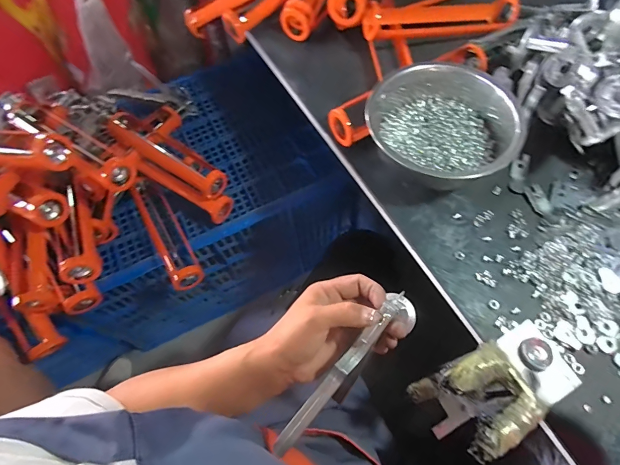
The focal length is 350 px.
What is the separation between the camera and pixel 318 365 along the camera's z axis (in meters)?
0.326

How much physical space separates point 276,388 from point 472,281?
252 millimetres

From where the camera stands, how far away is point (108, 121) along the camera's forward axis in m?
0.662

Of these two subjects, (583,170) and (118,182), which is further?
(118,182)

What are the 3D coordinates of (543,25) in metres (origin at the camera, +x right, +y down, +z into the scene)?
(0.359, -0.318, 0.544)

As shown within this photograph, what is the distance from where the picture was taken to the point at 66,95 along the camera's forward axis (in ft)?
2.319

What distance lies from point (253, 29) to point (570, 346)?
0.673 metres

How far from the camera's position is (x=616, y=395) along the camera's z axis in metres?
0.358

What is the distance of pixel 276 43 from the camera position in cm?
62.8

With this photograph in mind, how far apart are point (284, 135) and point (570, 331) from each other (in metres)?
0.611

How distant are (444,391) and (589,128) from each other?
367 millimetres

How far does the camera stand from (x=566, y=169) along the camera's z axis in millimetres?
483

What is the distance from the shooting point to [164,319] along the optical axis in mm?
887

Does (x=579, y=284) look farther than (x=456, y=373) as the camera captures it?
Yes

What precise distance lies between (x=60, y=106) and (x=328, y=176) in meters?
0.530

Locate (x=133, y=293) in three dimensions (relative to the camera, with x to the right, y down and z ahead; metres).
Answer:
(-0.355, 0.122, 0.711)

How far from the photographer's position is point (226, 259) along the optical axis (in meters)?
0.772

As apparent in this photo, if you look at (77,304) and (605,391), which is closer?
(605,391)

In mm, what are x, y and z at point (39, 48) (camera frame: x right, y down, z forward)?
(-640, -436, 840)

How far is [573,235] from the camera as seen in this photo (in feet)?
1.410

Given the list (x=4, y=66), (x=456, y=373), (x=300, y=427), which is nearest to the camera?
(x=300, y=427)

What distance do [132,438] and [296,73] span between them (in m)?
0.558

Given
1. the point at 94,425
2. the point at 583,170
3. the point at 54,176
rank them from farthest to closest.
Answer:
the point at 54,176
the point at 583,170
the point at 94,425
